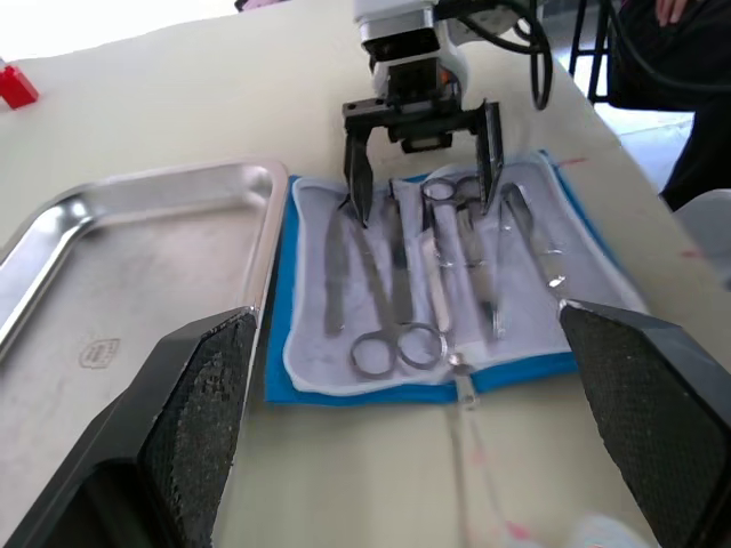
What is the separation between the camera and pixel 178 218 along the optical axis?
0.351 meters

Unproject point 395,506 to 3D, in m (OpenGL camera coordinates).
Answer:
(0.012, -0.097, -0.184)

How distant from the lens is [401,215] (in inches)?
11.18

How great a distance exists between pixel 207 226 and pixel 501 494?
264 millimetres

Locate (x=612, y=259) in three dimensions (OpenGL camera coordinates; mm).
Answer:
(126, 6, -229)

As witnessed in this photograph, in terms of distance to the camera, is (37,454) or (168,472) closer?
(168,472)

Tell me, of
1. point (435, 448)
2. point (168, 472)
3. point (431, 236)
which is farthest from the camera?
point (431, 236)

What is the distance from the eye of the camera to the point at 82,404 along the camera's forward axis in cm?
25.3

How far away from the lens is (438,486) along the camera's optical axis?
185 millimetres

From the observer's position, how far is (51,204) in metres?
0.342

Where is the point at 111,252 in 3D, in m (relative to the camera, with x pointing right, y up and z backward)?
(-0.198, 0.015, -0.344)

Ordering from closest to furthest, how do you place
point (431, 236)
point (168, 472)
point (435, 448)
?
point (168, 472) → point (435, 448) → point (431, 236)

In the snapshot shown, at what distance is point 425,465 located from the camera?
7.52 inches

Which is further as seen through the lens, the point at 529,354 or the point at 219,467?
the point at 529,354

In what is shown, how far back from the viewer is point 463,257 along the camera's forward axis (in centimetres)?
25.4

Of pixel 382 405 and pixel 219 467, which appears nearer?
pixel 219 467

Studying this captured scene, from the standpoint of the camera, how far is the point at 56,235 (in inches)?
13.54

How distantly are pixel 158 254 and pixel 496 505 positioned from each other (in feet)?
0.907

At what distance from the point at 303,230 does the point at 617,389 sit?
0.718ft

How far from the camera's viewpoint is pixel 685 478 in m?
0.063

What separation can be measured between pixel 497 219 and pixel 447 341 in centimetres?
8.9

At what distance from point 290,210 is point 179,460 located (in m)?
0.235

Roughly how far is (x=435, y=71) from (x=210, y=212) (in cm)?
19.3
